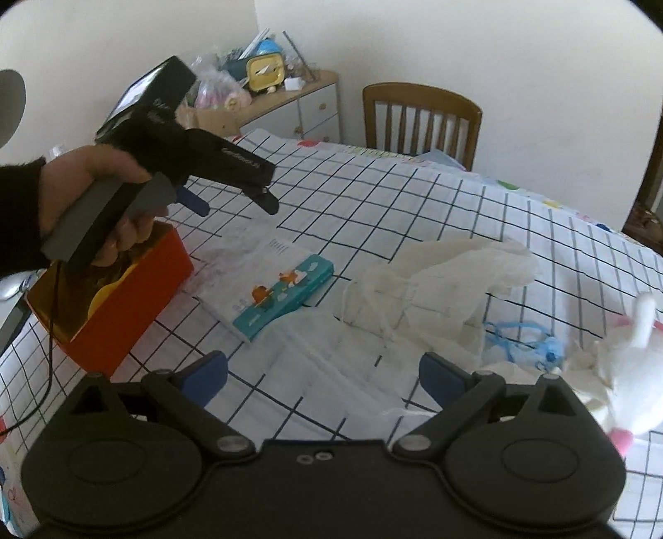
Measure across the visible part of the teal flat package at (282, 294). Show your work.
True span ≈ 3.1 cm
Edge pixels: (274, 284), (296, 310)
Span in the image = sqrt((296 - 274)^2 + (310 - 284)^2) = 34 px
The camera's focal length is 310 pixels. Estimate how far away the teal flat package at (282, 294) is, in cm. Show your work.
Distance = focal length * true span / span in the image = 310 * 3.1 / 34 = 28.3 cm
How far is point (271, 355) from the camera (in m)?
0.26
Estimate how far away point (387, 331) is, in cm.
26.0
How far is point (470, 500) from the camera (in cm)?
3.8
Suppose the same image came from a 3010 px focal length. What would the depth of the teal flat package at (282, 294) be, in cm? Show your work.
Distance = focal length * true span / span in the image = 3010 * 3.1 / 34 = 274.4 cm
